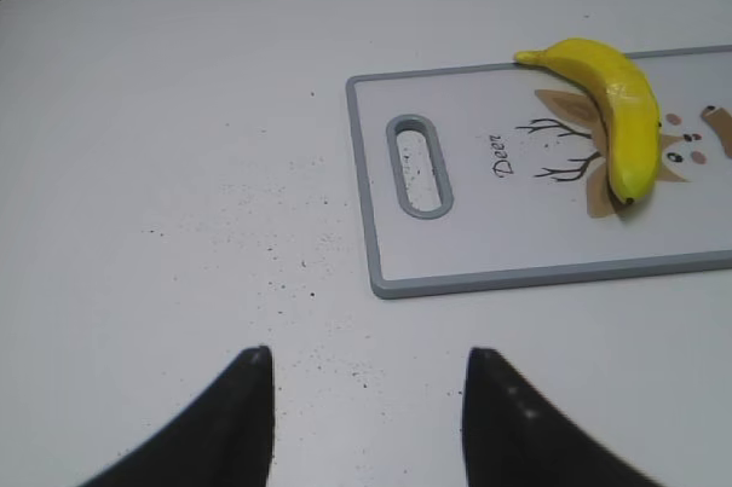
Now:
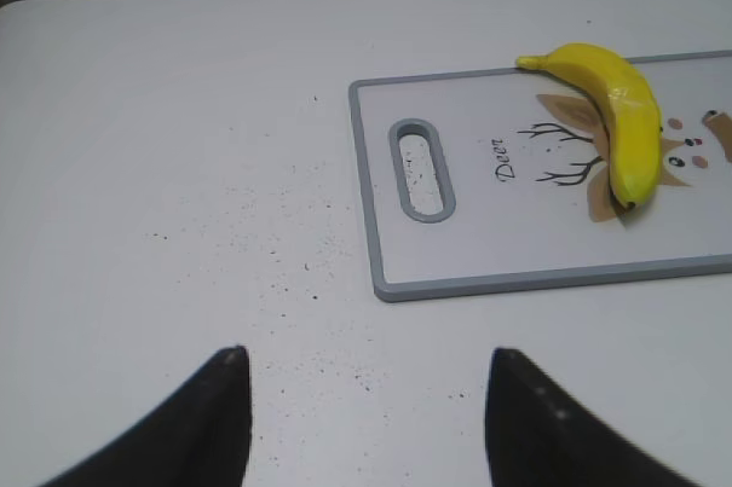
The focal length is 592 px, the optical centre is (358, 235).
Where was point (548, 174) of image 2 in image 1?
[546, 170]
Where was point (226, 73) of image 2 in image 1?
[223, 68]
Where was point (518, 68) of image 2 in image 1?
[516, 63]
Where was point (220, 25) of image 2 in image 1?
[217, 21]
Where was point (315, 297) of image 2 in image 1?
[312, 294]
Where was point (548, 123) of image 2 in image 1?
[546, 119]
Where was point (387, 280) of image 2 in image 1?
[385, 277]
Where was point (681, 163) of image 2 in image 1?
[680, 159]
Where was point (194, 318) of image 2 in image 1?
[191, 316]
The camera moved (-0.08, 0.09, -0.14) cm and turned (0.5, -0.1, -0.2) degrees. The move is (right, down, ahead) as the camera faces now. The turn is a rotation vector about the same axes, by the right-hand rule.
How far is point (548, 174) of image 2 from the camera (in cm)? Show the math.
In image 1: (546, 170)
Lens distortion: small
Without the rotation = (546, 170) rotated by (-0.5, 0.1, 0.2) degrees = (547, 176)
Parallax in y = 176 - 174 = 2 px, too small to triangulate
Depth ≈ 41.1 cm
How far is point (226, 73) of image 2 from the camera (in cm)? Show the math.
In image 1: (223, 68)
Lens distortion: small
Without the rotation = (223, 68) rotated by (-0.5, 0.1, 0.2) degrees = (225, 73)
Parallax in x = 225 - 226 = -1 px, too small to triangulate
Depth ≈ 49.5 cm
